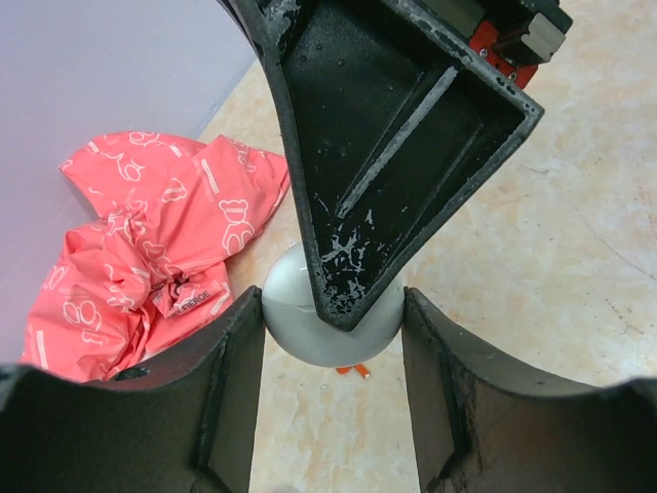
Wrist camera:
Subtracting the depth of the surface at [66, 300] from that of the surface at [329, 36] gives -31.4 cm.
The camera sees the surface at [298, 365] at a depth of 37.5 cm.
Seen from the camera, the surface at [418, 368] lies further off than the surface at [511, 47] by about 2.4 cm.
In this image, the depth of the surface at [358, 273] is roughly 11.6 cm.
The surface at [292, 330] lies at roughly 13.0 cm from the camera.
